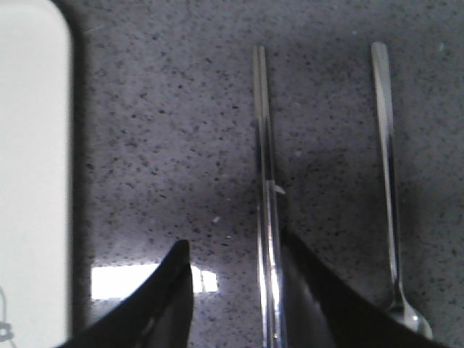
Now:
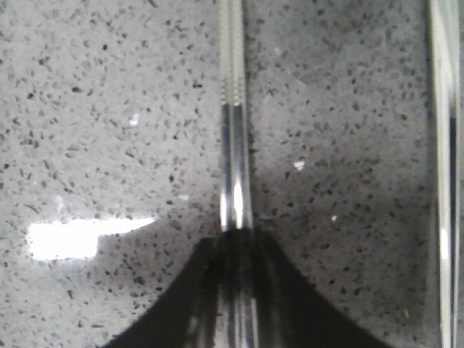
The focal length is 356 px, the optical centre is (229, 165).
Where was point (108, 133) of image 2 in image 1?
[180, 137]
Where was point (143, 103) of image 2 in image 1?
[201, 118]
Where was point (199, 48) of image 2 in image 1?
[236, 85]
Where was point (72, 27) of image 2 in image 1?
[161, 75]
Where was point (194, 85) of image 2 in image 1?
[233, 107]
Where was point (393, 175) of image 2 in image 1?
[356, 157]
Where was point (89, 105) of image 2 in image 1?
[169, 120]
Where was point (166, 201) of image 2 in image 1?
[214, 179]
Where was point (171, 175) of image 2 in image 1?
[217, 162]
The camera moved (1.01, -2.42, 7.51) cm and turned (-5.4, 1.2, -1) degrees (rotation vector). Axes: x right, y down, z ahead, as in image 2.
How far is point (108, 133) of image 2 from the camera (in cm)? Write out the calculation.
In image 1: (180, 137)
Lens distortion: small
With the camera's turn undone = (180, 137) rotated by (5.4, -1.2, 1) degrees = (173, 102)
Disparity in x = 173 - 108 = 65 px
Pixels from centre = 173 - 229 = -56 px
Depth = (focal length * move right - pixels from centre * move ahead) / disparity = (356 * 1.01 - (-56) * 7.51) / 65 = (359.56 - (-420.56)) / 65 = 780.12 / 65 = 12.0 cm
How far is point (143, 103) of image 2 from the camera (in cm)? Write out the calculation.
In image 1: (201, 118)
Lens distortion: small
With the camera's turn undone = (201, 118) rotated by (5.4, -1.2, 1) degrees = (194, 83)
Disparity in x = 194 - 143 = 51 px
Pixels from centre = 194 - 229 = -35 px
Depth = (focal length * move right - pixels from centre * move ahead) / disparity = (356 * 1.01 - (-35) * 7.51) / 51 = (359.56 - (-262.85)) / 51 = 622.41 / 51 = 12.2 cm
